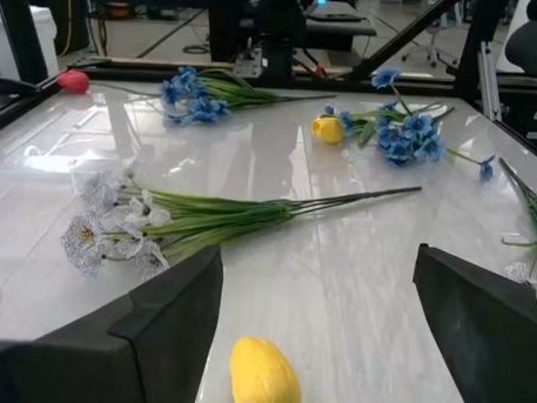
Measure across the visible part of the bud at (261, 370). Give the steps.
Real span ~ 3.6 cm
Edge pixels: (229, 370), (294, 370)
Span in the image = 294 - 229 = 65 px
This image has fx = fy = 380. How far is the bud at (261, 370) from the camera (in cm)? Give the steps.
Distance from the camera = focal length * real span / span in the image = 380 * 3.6 / 65 = 21.0 cm
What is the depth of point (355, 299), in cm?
29.3
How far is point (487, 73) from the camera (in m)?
0.676
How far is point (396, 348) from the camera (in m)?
0.259
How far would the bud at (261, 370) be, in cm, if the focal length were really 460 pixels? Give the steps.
Distance from the camera = focal length * real span / span in the image = 460 * 3.6 / 65 = 25.5 cm
